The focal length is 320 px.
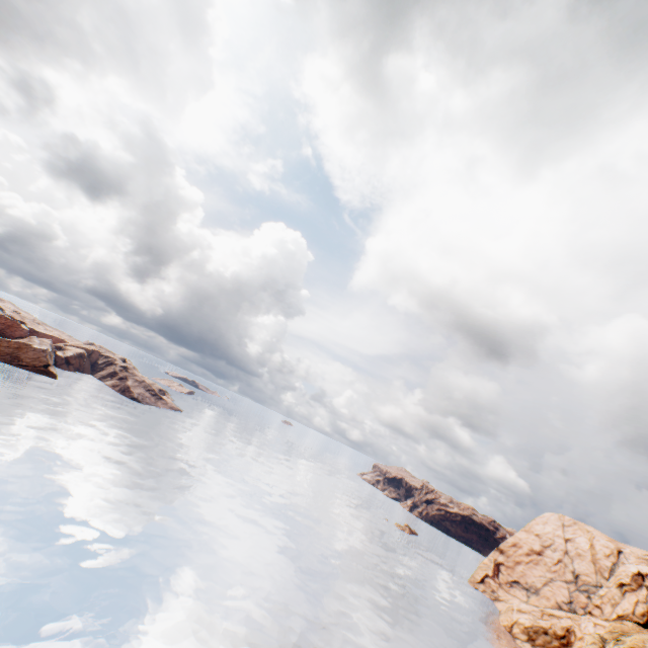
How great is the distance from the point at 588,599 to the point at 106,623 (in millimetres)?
105184

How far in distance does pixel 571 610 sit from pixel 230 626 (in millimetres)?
90890

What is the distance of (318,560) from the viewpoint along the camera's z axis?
6084 centimetres

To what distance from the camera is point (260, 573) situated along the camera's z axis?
4778 centimetres

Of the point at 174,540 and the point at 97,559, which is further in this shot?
the point at 174,540

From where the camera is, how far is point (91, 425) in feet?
249

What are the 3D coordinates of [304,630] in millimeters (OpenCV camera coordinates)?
(-2438, 37812, 40000)

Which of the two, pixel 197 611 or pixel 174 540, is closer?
pixel 197 611

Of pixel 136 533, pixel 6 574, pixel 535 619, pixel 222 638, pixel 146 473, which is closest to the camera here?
pixel 6 574

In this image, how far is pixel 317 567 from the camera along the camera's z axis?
57.9m

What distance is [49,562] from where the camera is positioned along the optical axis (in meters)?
32.6

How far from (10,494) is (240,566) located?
101 feet

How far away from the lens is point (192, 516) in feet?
181

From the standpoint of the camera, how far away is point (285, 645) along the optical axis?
36094mm

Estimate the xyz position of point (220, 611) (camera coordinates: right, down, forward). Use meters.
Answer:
(-11.76, 32.53, 36.72)

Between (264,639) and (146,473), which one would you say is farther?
(146,473)

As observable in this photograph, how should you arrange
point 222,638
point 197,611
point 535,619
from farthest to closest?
point 535,619
point 197,611
point 222,638

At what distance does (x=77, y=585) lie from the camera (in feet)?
103

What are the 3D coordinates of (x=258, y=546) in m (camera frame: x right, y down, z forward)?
(-11.23, 38.22, 55.72)

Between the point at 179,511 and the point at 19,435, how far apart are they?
3034cm

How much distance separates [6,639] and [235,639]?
19.7 m

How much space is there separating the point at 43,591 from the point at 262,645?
22049 mm

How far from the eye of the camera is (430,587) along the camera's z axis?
73.4 meters
